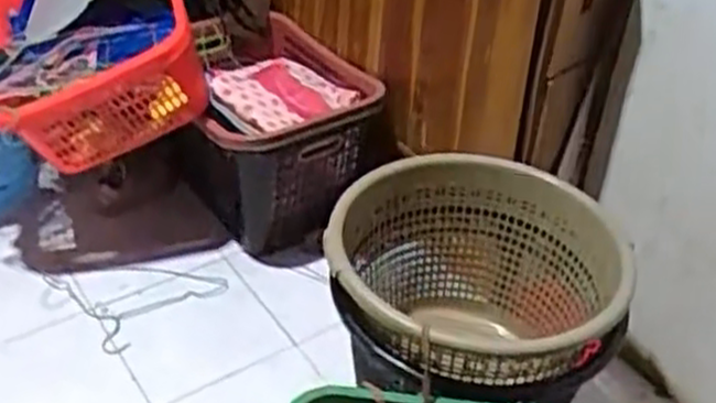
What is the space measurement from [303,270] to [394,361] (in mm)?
732

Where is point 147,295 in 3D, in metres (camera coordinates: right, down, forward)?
(-0.469, 0.209, 1.943)

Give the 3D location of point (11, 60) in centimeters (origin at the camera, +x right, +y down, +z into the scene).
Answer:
(-81.5, -33.3, 203.1)

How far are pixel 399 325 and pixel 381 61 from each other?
134.5 cm

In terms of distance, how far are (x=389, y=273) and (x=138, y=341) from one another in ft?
1.756

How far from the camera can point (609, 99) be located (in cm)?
147.5

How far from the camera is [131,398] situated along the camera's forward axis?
1.747 metres

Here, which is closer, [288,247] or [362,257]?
[362,257]

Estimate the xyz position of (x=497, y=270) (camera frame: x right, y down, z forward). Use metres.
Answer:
(0.283, 0.140, 1.760)

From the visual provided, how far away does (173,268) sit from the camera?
2.032m

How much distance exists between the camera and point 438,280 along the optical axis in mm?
1802

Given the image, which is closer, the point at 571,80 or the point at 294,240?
the point at 571,80

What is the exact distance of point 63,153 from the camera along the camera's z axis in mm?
1899

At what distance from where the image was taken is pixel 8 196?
2.230 metres

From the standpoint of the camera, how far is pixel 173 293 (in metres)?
1.963

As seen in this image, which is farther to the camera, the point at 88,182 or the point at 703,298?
the point at 88,182

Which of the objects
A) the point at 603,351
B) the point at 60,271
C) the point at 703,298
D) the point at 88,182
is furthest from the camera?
the point at 88,182

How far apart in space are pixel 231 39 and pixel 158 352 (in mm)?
1052

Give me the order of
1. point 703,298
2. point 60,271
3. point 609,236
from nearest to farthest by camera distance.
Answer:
point 609,236
point 703,298
point 60,271

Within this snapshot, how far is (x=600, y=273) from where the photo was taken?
159.6 cm

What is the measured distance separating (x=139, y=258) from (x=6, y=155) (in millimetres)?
468

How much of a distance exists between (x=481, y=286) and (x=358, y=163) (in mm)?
494

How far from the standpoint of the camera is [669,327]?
176.4cm
